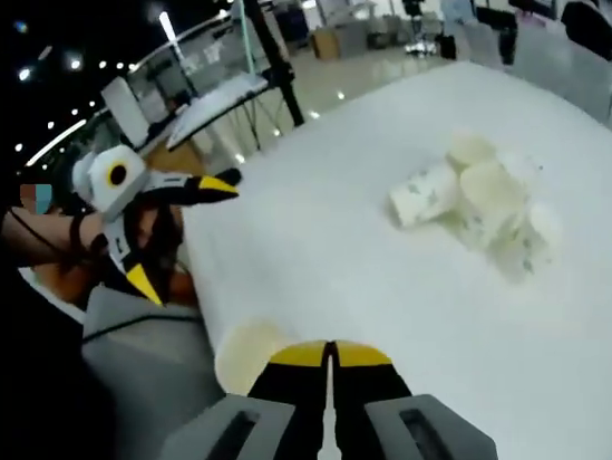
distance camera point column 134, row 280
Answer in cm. 17.6 centimetres
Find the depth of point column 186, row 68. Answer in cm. 393.1 centimetres
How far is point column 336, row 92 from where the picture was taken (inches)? 108.6 inches
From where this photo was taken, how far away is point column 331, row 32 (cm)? 344.2 centimetres
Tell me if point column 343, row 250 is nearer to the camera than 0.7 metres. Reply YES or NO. YES
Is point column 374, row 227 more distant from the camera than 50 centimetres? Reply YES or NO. NO
